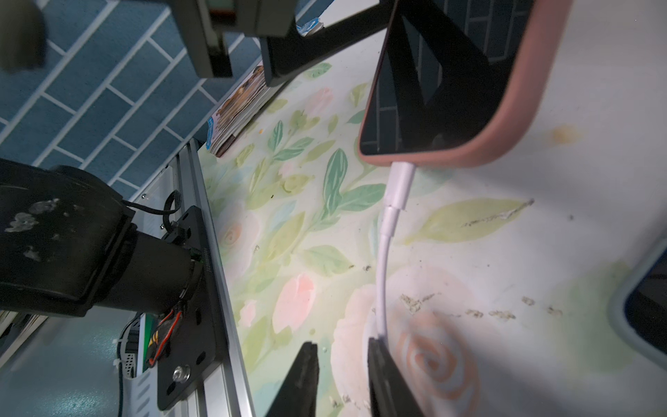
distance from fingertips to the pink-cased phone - 11.0 cm.
